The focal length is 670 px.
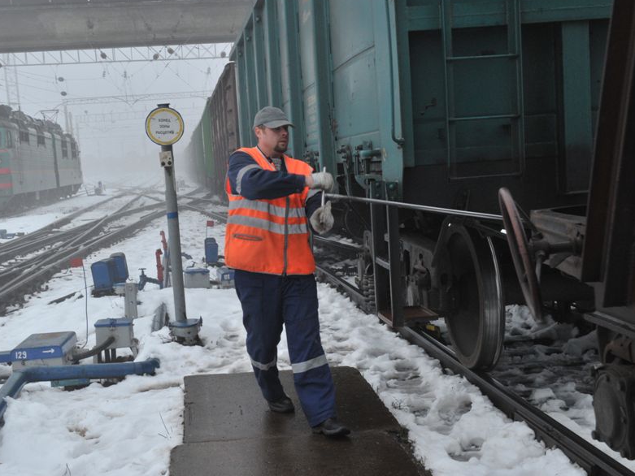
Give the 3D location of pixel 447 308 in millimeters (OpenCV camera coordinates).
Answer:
(968, 524, 5008)

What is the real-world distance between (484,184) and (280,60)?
5331 mm

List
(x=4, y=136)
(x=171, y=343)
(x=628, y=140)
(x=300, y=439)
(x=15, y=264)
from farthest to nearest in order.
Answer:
(x=4, y=136)
(x=15, y=264)
(x=171, y=343)
(x=300, y=439)
(x=628, y=140)

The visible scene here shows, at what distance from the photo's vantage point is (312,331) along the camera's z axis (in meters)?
3.89

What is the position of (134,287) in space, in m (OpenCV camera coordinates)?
(-2.00, 0.54, 7.22)

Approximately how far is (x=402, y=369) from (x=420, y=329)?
33.5 inches

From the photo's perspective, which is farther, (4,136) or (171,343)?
(4,136)

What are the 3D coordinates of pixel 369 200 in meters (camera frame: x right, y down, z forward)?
(0.35, -0.26, 4.57)

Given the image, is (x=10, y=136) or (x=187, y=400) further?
(x=10, y=136)

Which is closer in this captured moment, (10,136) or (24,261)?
(24,261)

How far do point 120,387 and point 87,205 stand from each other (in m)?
28.5

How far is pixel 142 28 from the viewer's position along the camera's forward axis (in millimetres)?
29901

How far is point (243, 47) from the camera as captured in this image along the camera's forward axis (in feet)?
42.9

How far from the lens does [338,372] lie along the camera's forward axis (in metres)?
5.04

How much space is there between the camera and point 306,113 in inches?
310

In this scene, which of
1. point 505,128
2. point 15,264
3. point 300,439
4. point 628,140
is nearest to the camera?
point 628,140

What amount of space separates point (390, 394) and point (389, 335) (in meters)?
1.42

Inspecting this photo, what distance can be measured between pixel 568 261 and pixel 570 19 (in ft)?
8.77

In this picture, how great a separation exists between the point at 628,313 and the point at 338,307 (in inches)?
203

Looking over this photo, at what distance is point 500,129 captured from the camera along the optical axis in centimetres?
456

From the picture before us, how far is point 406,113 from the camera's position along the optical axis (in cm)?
449

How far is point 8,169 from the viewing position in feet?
77.4

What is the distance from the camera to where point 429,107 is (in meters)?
4.59
